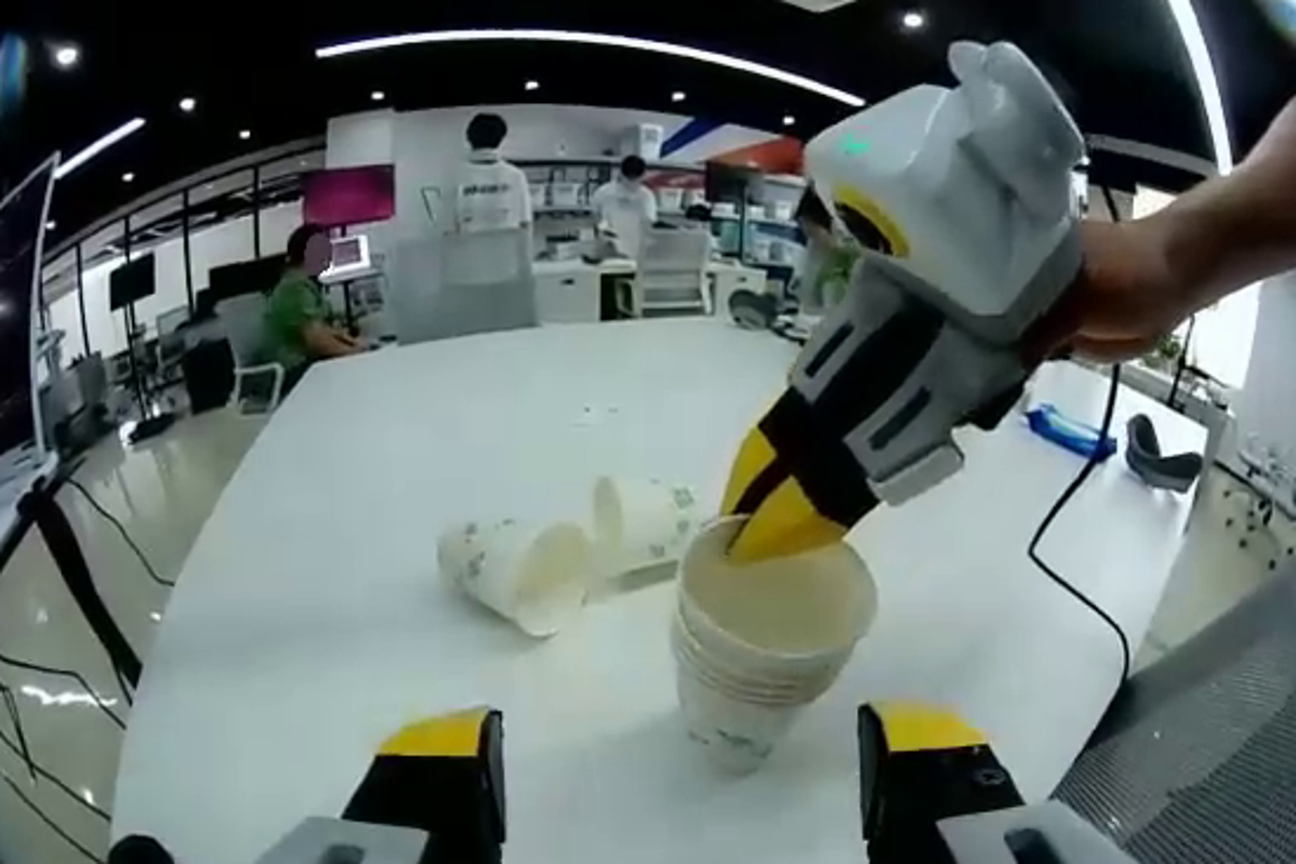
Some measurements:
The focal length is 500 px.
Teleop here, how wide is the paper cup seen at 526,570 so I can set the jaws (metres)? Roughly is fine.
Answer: 0.06 metres
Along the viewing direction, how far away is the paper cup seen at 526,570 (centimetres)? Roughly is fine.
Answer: 28 centimetres
